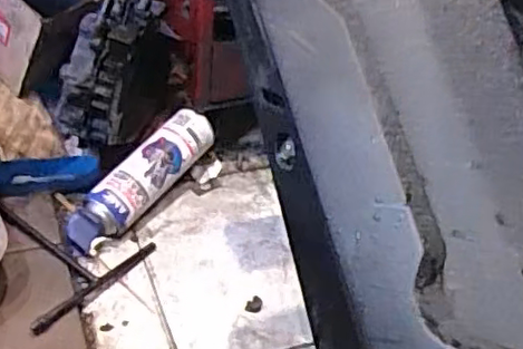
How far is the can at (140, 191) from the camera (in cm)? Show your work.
Edge pixels: (69, 247), (207, 119)
Actual size ≈ 24.4 cm
Size in the image = sqrt((207 - 69)^2 + (247 - 119)^2) = 188 px
Focal length ≈ 700 px
Distance from the camera = focal length * actual size / size in the image = 700 * 24.4 / 188 = 90.9 cm
